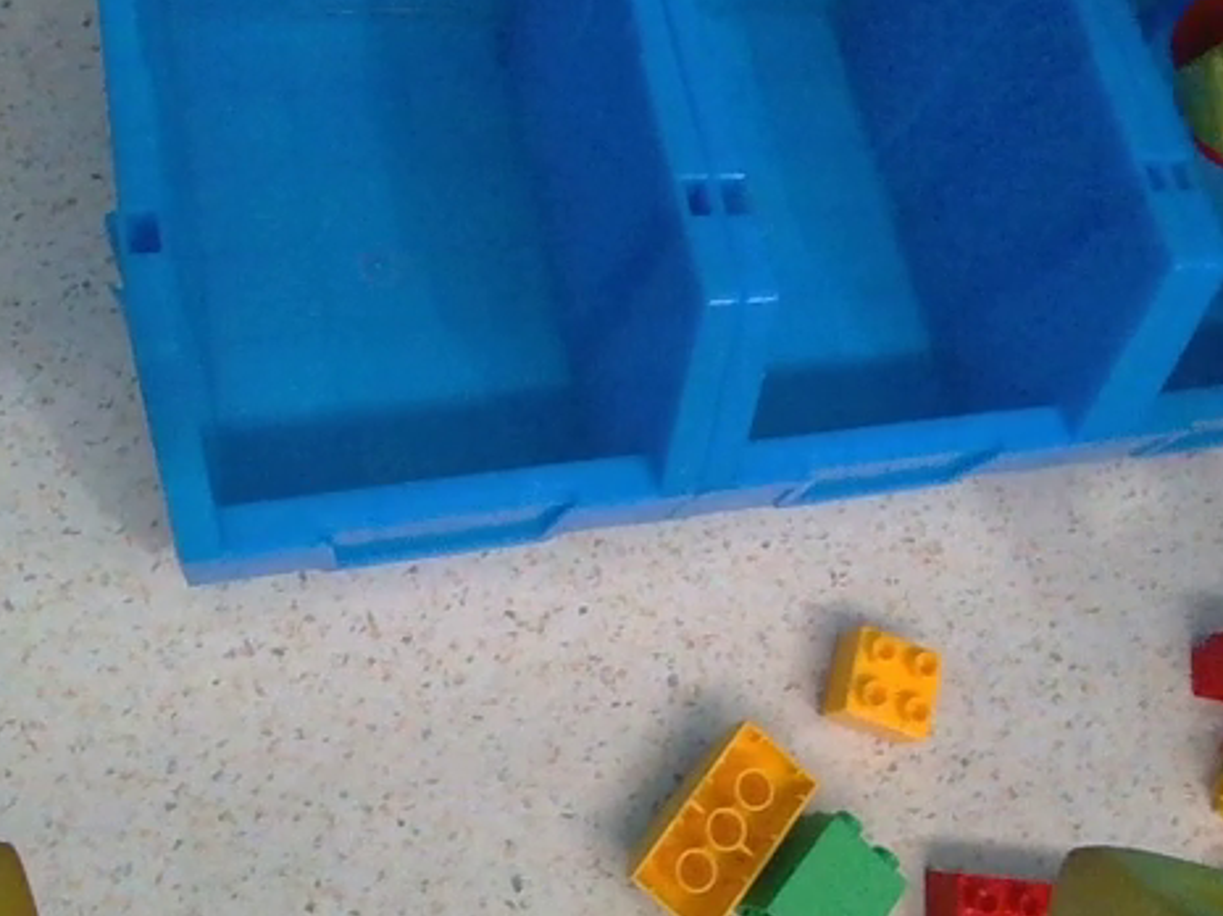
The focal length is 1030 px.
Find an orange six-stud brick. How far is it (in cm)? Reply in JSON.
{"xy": [724, 830], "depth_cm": 32.6}
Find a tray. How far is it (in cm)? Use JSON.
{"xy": [443, 522], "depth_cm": 29.8}
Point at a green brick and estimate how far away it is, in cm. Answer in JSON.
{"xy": [827, 890], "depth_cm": 31.2}
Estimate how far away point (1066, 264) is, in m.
0.344
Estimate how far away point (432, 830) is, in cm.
32.4
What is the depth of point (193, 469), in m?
0.259
